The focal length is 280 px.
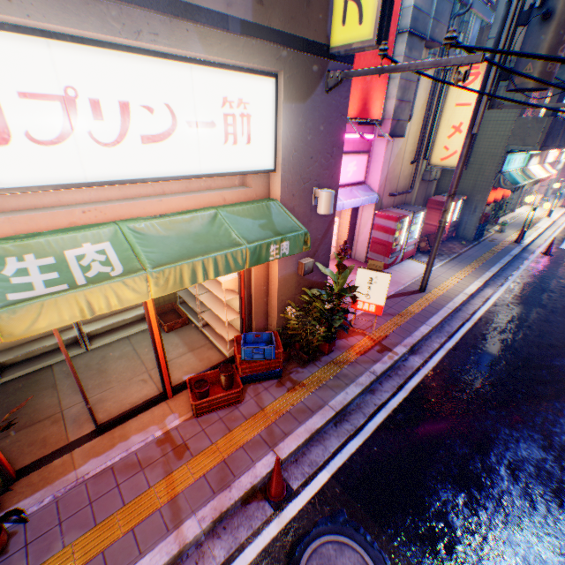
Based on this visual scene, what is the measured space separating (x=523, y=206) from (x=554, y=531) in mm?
25402

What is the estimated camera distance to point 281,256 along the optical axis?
14.5 feet

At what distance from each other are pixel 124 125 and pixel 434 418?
690 centimetres

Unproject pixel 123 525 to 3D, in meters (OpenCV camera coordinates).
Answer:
(-2.10, 3.20, 3.72)

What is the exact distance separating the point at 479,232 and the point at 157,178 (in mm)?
16021

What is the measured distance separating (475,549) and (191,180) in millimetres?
6524

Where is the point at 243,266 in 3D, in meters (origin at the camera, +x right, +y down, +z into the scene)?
(-0.55, -0.23, 3.98)

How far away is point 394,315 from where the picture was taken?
8219mm

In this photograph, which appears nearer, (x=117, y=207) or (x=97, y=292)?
(x=97, y=292)

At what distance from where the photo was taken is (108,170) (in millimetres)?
3234

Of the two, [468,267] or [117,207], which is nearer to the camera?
[117,207]

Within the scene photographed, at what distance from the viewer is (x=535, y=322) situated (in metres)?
8.51

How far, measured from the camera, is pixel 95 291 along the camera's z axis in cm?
285

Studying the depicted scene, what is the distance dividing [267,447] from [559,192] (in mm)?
24390

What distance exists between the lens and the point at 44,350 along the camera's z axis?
20.7 feet

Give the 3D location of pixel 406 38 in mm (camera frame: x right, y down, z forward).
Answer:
(3286, -6467, 7484)

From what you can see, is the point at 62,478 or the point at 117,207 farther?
the point at 62,478

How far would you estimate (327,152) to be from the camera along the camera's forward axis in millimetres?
5250

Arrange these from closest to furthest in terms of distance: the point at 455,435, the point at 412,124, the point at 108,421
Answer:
the point at 108,421 → the point at 455,435 → the point at 412,124

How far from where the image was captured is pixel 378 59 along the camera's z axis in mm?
7406

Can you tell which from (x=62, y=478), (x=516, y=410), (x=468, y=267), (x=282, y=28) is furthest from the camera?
(x=468, y=267)

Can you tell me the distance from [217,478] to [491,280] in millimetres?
11619

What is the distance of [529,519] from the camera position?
4.11 metres
